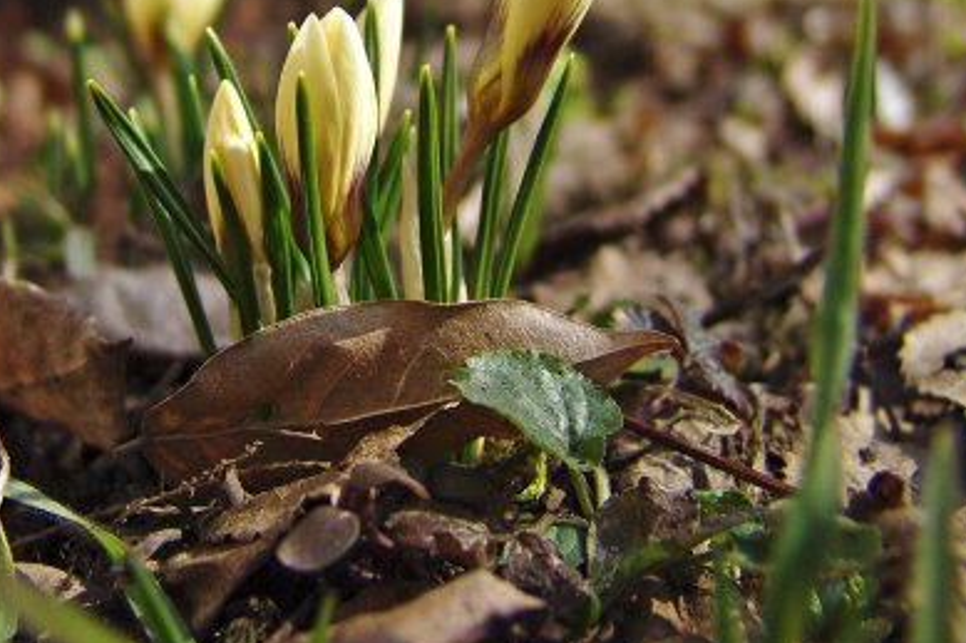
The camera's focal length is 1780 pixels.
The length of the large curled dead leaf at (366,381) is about 6.5 cm.
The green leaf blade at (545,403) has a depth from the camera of 20.7 cm.
